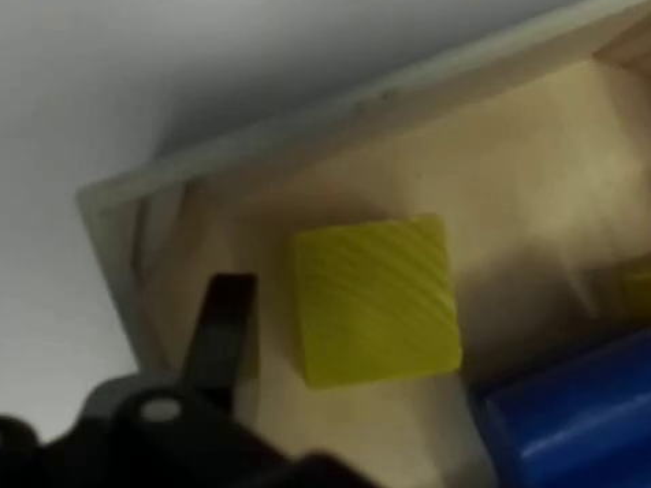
The breadth of the small yellow block at pixel x=378, y=327 is about 3.0 centimeters.
The distance between the camera and the small yellow block at pixel x=378, y=327 comes out to 19.2 centimeters.
